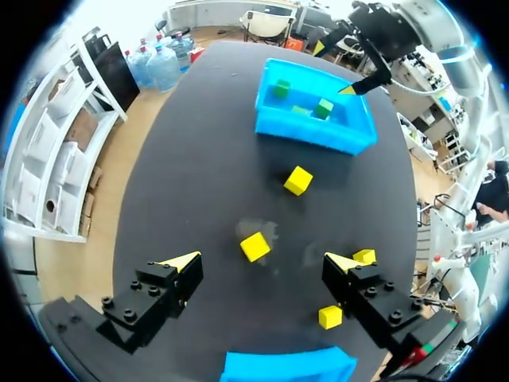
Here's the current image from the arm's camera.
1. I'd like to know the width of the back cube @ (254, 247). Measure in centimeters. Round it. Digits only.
3
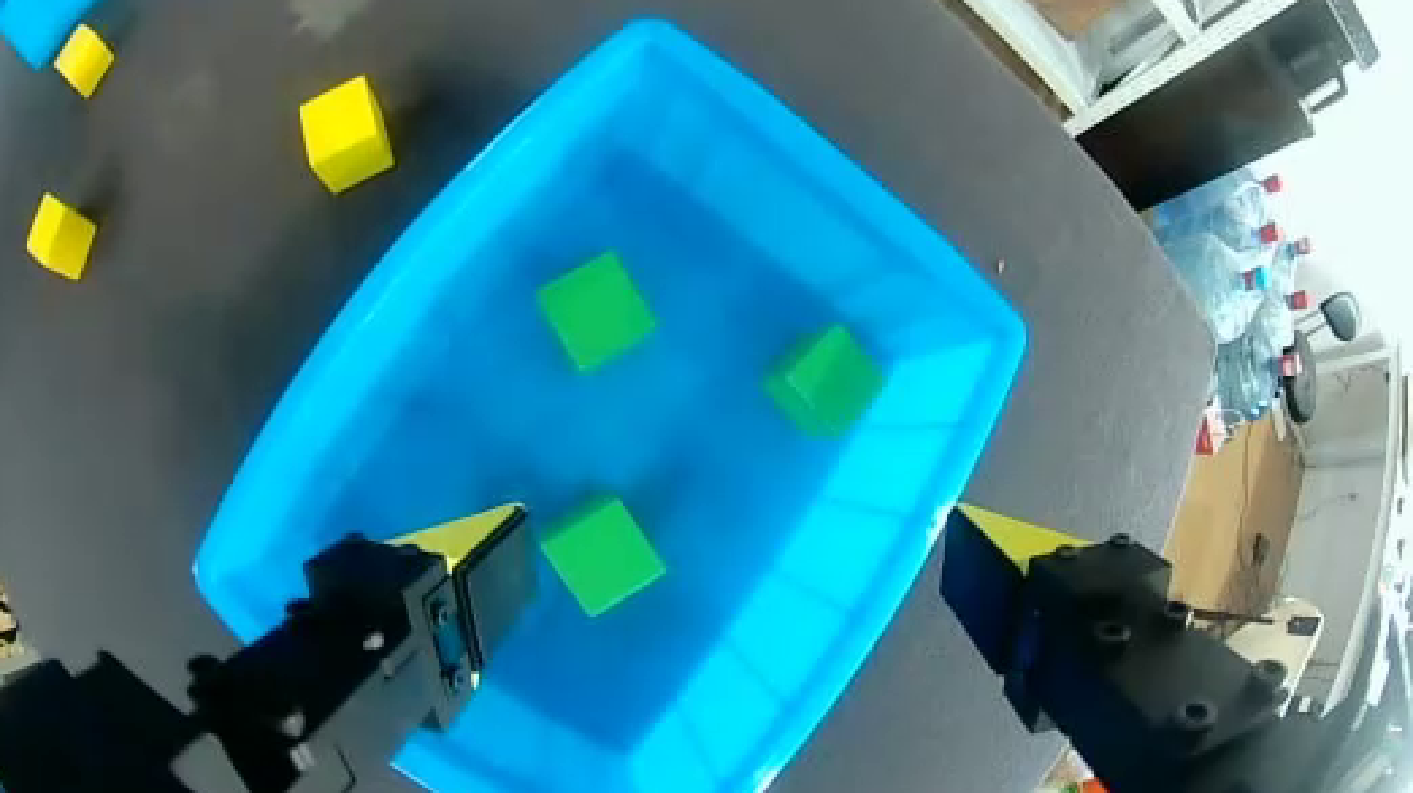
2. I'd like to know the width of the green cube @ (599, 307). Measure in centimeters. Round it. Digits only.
3
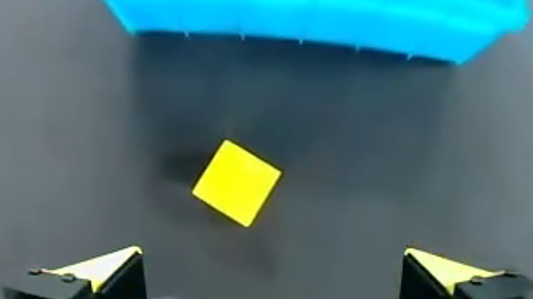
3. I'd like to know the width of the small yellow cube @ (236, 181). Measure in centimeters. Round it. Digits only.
3
